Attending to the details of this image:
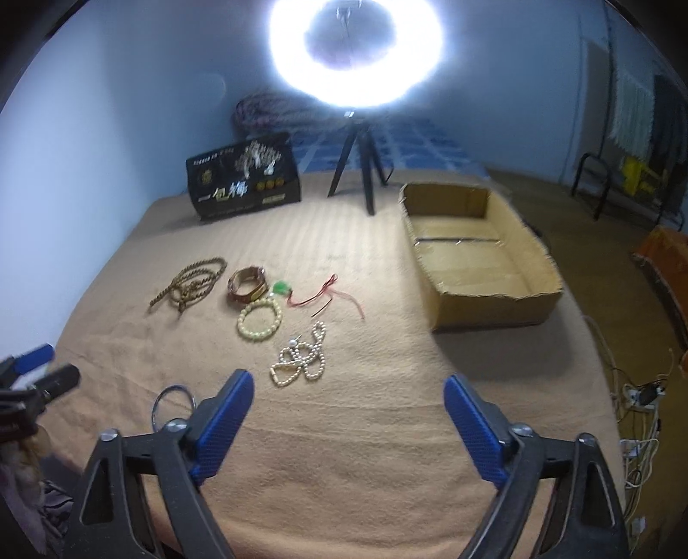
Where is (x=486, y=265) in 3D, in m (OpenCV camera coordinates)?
(0.204, -0.049, 0.347)

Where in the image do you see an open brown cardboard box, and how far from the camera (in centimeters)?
[477, 258], 35.7 centimeters

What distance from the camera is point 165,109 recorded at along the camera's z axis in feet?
1.84

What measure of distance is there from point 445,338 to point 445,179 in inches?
18.16

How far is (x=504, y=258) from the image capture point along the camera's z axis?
1.163 feet

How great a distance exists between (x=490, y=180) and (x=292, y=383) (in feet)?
2.25

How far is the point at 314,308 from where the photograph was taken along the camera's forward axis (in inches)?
12.73

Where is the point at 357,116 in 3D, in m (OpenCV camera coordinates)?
(0.020, -0.327, 0.393)

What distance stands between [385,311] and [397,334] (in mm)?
35

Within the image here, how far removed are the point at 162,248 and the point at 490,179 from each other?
0.83 meters

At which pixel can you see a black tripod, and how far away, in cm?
(364, 154), 43.0 cm

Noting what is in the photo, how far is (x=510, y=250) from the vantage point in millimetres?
350

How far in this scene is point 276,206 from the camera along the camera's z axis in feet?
1.70

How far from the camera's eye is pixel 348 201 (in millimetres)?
508

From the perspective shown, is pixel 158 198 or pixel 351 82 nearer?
pixel 351 82

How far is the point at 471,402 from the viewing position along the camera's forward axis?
0.08m

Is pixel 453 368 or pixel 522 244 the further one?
pixel 522 244

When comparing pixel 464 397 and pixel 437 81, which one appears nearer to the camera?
pixel 464 397

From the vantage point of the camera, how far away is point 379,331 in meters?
0.29
